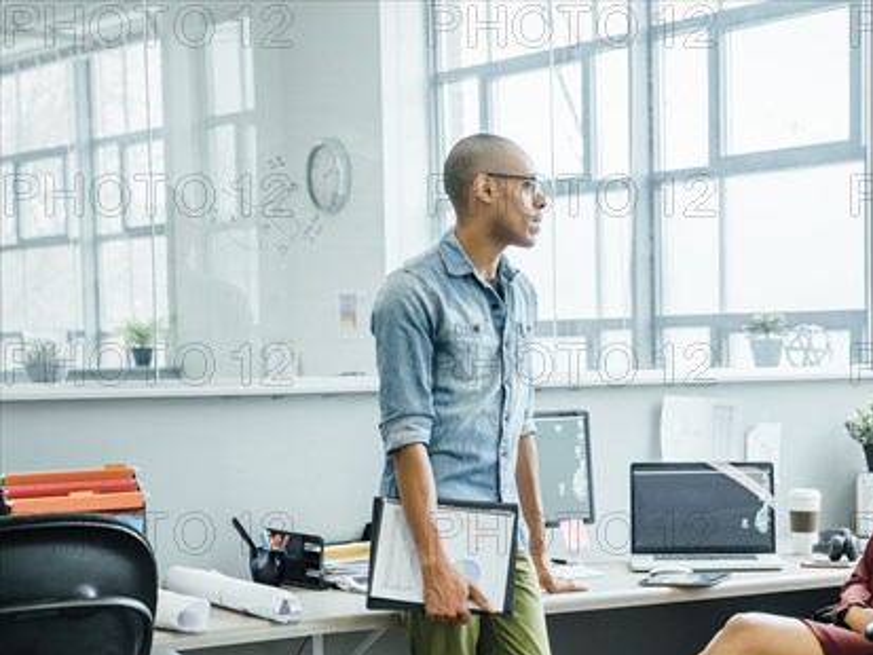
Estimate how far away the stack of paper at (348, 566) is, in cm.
311.7
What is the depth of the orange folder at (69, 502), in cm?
271.8
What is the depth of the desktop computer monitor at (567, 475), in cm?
347.9
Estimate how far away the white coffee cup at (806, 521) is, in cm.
359.6
